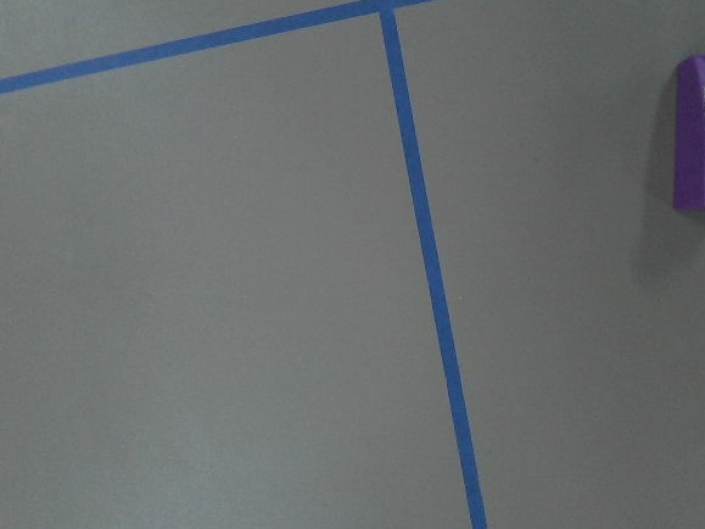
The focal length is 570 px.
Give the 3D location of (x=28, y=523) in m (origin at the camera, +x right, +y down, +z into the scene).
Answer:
(-0.231, 0.185, 0.407)

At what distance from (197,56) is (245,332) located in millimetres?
189

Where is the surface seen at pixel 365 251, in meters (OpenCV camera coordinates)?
(0.009, -0.009, 0.378)

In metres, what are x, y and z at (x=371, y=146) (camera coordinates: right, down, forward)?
(0.013, -0.078, 0.375)

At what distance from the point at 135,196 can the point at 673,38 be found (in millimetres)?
370

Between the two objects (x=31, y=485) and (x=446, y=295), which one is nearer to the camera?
(x=446, y=295)

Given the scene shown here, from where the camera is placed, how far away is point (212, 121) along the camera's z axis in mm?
384

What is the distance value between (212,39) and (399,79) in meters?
0.130

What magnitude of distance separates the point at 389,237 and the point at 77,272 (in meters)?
0.218

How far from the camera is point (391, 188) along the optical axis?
37.5 centimetres

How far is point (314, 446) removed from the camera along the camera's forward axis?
0.386 m

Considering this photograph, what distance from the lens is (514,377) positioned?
0.373 m

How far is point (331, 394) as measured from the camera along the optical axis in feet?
1.258

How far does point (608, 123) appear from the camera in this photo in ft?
1.189

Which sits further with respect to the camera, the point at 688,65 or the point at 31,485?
the point at 31,485

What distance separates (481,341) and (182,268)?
20.8 centimetres

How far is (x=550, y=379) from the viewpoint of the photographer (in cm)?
37.1

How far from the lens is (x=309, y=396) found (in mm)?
385

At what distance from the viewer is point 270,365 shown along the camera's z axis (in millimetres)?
387

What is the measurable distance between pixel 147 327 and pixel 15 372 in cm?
10.3

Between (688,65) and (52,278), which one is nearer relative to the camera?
(688,65)
